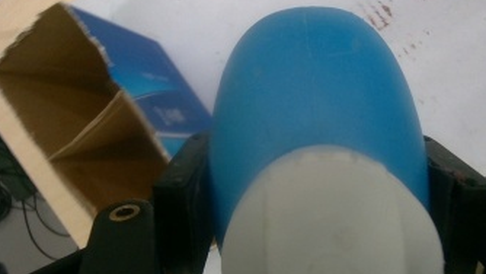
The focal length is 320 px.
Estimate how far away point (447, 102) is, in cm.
38.5
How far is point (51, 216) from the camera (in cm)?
129.5
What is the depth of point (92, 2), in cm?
44.0
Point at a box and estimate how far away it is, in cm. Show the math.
Position in the image: (131, 131)
Endpoints: (39, 147), (163, 52)
Apparent size = sqrt((163 - 39)^2 + (147 - 52)^2) = 156 px
Real size ≈ 17.8 cm
Depth = focal length * real size / apparent size = 320 * 17.8 / 156 = 36.5 cm
